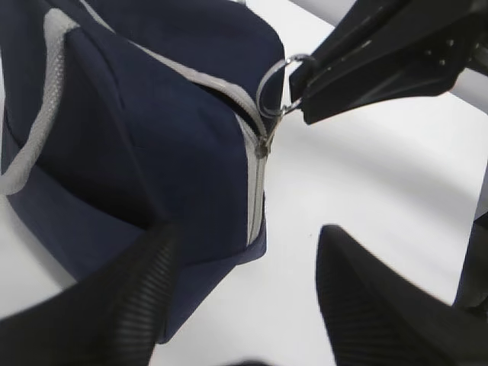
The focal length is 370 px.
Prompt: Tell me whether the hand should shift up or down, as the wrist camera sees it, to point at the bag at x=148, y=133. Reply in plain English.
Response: The answer is up.

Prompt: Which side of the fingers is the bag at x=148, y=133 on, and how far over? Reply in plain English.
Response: Probably 1.8 inches left.

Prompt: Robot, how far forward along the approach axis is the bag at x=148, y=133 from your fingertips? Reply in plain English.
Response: That'd be 2.5 inches.

